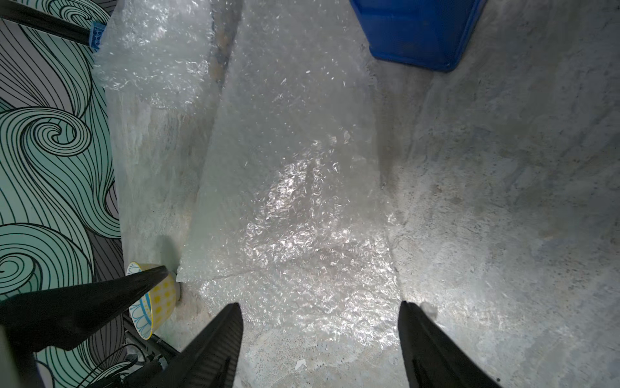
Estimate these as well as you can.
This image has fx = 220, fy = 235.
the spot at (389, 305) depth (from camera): 17.4 centimeters.
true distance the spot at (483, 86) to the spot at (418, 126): 4.1 centimeters.
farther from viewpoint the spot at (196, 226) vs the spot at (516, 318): The spot at (196, 226).
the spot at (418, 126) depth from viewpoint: 15.8 centimeters.
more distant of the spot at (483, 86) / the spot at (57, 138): The spot at (57, 138).
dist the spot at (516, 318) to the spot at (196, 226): 36.6 centimeters.
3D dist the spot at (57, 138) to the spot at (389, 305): 83.3 centimeters.
